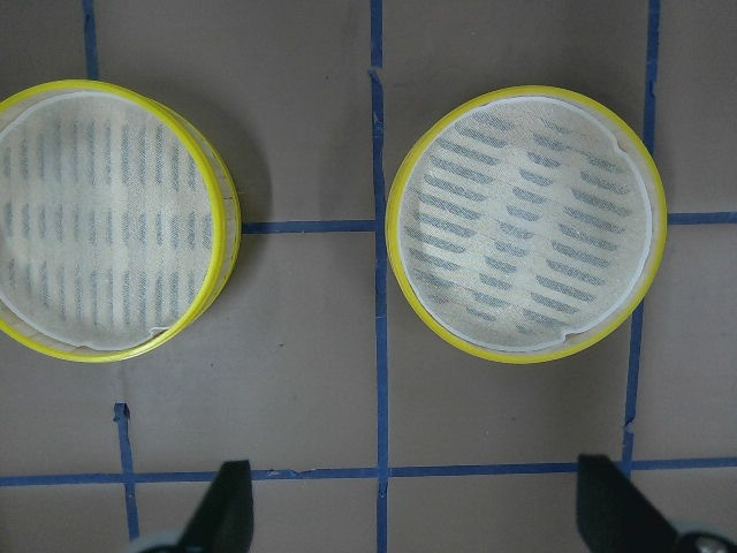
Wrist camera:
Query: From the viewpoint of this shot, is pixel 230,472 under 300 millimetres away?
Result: yep
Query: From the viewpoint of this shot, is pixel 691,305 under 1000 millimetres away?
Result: yep
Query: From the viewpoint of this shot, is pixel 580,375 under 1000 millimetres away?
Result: yep
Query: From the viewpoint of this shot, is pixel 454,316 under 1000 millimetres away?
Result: yep
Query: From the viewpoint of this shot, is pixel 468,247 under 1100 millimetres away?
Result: yep
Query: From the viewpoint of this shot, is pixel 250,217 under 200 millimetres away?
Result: nope
